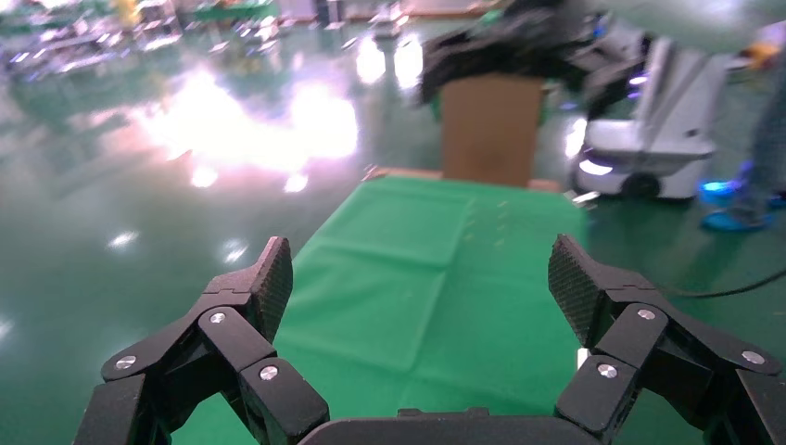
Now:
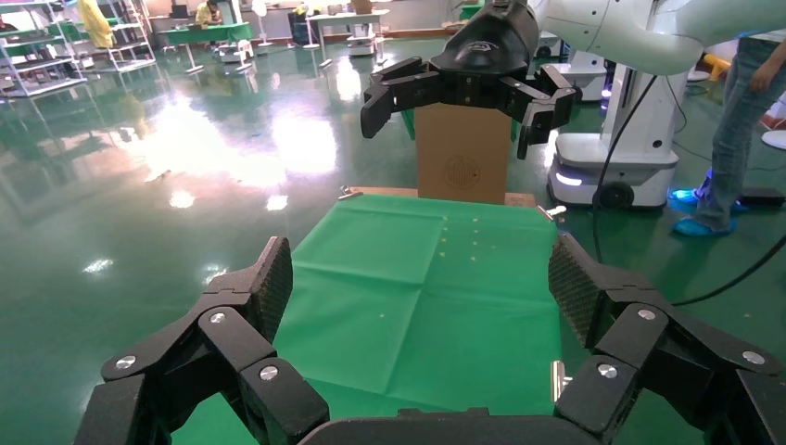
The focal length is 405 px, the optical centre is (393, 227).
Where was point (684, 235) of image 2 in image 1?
[714, 229]
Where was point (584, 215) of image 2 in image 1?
[612, 204]
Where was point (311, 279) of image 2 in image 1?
[335, 257]
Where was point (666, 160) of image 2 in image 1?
[700, 151]
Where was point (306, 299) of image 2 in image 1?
[330, 276]
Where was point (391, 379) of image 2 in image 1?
[416, 358]
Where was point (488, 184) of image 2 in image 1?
[512, 169]
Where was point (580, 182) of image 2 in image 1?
[609, 170]
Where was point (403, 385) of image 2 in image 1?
[428, 364]
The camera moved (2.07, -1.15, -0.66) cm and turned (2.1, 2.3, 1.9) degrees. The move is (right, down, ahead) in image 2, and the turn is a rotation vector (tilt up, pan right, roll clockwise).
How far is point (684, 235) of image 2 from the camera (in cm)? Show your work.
Match in image 1: (714, 229)
Lens distortion: small
With the camera's turn undone = (714, 229) rotated by (-2.1, -2.3, -1.9) degrees = (689, 234)
Disparity in x = 689 - 684 = 5 px, too small to triangulate
Estimated depth: about 195.8 cm
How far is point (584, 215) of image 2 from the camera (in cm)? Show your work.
Match in image 1: (612, 204)
Lens distortion: small
With the camera's turn undone = (612, 204) rotated by (-2.1, -2.3, -1.9) degrees = (590, 212)
Disparity in x = 590 - 584 = 6 px, too small to triangulate
Estimated depth: about 215.1 cm
